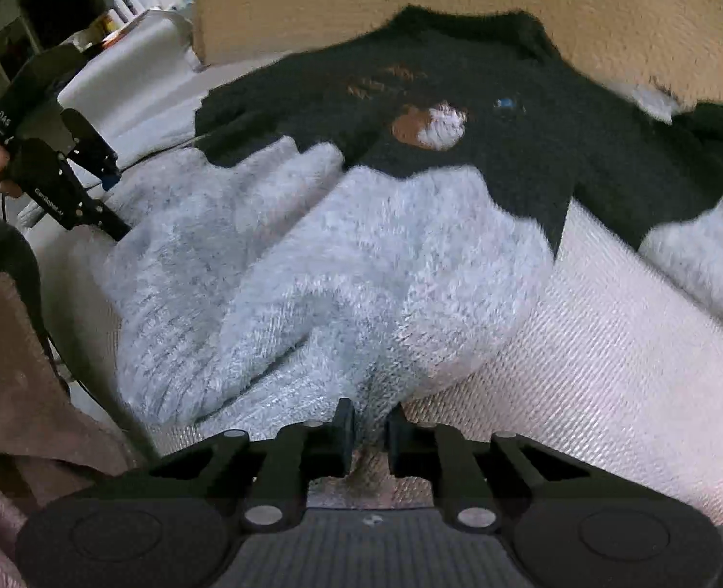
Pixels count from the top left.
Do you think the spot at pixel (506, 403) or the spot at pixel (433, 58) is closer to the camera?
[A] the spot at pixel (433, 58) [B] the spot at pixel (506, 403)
B
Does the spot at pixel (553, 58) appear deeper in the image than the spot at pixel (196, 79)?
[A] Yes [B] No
B
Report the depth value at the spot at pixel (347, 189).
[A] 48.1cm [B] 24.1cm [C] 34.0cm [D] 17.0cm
B
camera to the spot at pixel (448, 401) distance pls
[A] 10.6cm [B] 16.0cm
B
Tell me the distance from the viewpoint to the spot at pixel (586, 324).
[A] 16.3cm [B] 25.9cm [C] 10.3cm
A
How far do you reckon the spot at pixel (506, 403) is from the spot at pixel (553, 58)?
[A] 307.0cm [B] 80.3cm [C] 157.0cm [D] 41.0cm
D
